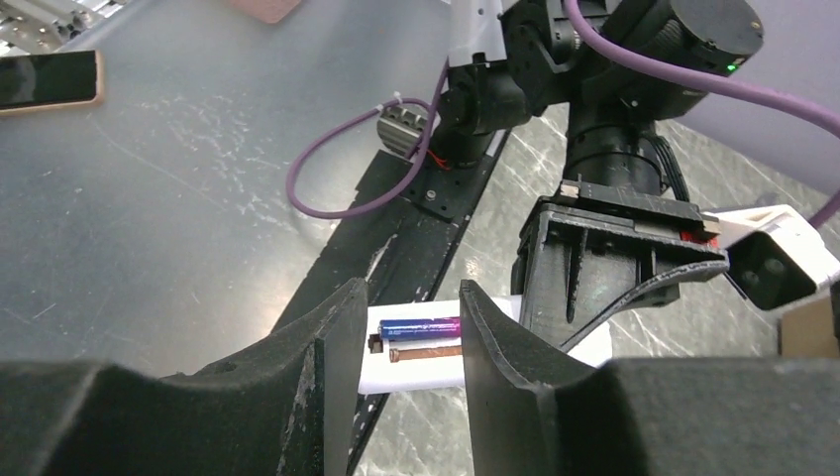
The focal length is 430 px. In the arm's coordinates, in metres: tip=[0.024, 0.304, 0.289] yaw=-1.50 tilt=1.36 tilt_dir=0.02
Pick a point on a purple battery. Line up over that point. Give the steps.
Purple battery: at (397, 329)
Going straight down, the gripper lands at: (385, 343)
Offset right in the picture ≈ 0.005 m
Offset up in the picture ≈ 0.007 m
Picture right, in the arm's axes = (cos(yaw), sin(yaw)) = (cos(-1.50), sin(-1.50)) = (0.071, -0.997)
Picture up, in the arm's axes = (-sin(yaw), cos(yaw)) = (0.997, 0.071)
Move = offset right * picture right + offset up * picture up = 0.005 * (0.071, -0.997) + 0.007 * (0.997, 0.071) = (0.007, -0.004) m
Goal = tip + move = (0.024, 0.304) + (0.007, -0.004) = (0.031, 0.300) m
Length of the move = sqrt(0.007^2 + (-0.004)^2) = 0.008 m
Lined up already (within 0.02 m)? 0.008 < 0.02, so yes
